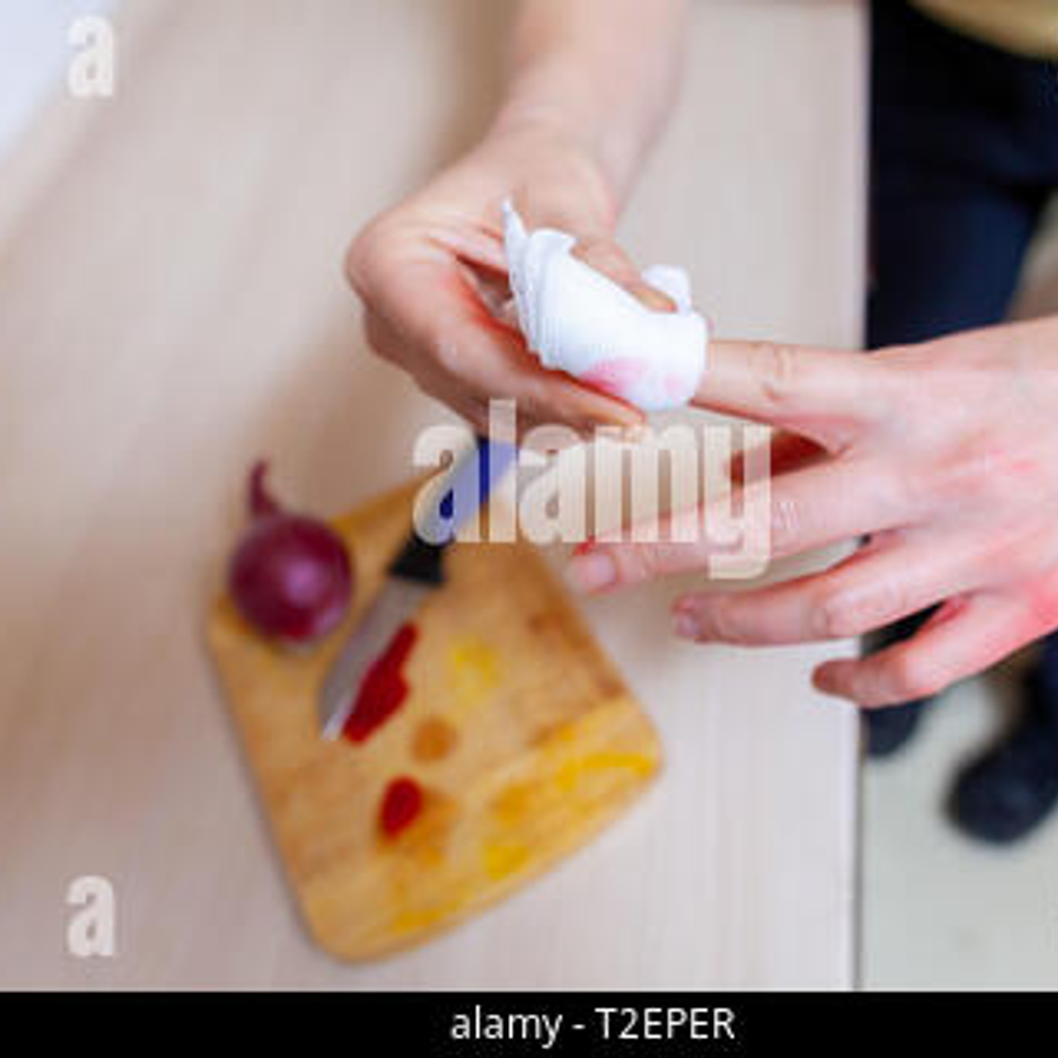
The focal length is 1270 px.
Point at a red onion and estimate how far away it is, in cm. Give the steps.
Location: (289, 570)
Opposite edges: (252, 467), (312, 639)
Span in pixels = sqrt((312 - 252)**2 + (639 - 467)**2) = 182 px
Real span ~ 9.3 cm
Depth = focal length * real span / span in pixels = 1270 * 9.3 / 182 = 64.9 cm
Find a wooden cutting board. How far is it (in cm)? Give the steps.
Location: (451, 738)
Opposite edges: (289, 871), (583, 626)
Span in pixels = sqrt((583 - 289)**2 + (871 - 626)**2) = 383 px
Real span ~ 18.9 cm
Depth = focal length * real span / span in pixels = 1270 * 18.9 / 383 = 62.7 cm
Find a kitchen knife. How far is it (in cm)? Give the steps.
Location: (411, 580)
Opposite edges: (322, 729), (497, 441)
Span in pixels = sqrt((497 - 322)**2 + (729 - 441)**2) = 337 px
Real span ~ 17.7 cm
Depth = focal length * real span / span in pixels = 1270 * 17.7 / 337 = 66.7 cm
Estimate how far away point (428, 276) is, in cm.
54.4
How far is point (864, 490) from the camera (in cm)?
50.8
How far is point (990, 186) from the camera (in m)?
0.819
